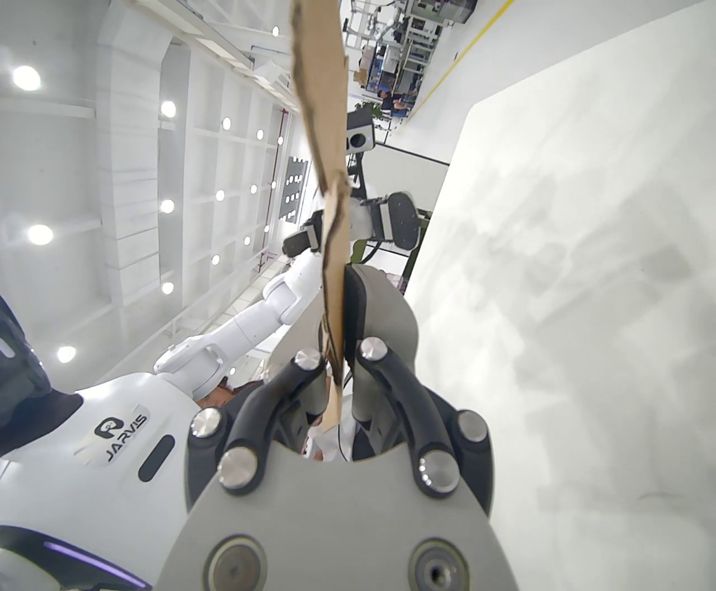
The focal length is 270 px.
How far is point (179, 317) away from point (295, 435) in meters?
6.093

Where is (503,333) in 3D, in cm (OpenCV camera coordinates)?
(17.5, 6.7, 30.5)

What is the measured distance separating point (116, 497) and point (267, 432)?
430mm

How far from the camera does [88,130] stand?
3.347 meters

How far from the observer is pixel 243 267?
6.769 metres

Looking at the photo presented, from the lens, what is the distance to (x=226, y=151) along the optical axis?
17.755 ft

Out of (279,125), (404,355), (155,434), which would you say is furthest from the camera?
(279,125)

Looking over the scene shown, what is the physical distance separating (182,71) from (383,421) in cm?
590.0

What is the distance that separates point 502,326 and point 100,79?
5.243m

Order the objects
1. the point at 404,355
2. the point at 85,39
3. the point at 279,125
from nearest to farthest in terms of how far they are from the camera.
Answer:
the point at 404,355 → the point at 85,39 → the point at 279,125

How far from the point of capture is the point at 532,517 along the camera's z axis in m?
0.199

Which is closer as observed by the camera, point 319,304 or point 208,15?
point 319,304

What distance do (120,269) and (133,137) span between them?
204.4cm

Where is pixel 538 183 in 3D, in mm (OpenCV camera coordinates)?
(215, -107, 301)

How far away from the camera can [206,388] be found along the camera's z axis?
22.67 inches

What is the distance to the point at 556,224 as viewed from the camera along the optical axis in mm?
260

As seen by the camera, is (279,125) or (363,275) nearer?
(363,275)

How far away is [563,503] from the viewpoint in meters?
0.178

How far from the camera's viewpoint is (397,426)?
0.072 m

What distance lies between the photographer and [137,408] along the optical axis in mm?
377

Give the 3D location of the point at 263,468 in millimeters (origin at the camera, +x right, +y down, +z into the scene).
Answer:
(-20, 42, 56)

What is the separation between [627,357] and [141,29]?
217.70 inches

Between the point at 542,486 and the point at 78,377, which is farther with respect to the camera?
the point at 78,377
